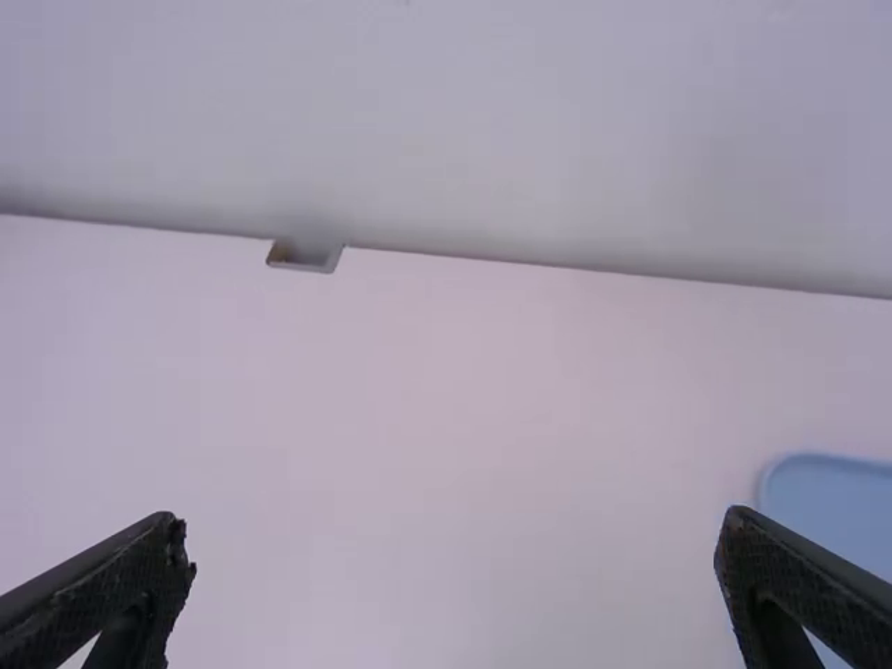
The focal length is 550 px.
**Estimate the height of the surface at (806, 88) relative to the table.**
148 millimetres

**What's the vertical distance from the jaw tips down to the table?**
252 millimetres

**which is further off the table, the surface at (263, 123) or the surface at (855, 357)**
the surface at (263, 123)

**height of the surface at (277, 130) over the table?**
93 millimetres

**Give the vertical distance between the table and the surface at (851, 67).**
161 millimetres

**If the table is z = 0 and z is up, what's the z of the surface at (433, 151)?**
84 millimetres

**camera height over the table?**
350 millimetres

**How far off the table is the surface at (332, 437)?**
0 millimetres

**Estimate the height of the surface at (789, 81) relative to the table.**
152 millimetres

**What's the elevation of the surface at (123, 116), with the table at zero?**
98 millimetres

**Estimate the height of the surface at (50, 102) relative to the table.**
106 millimetres

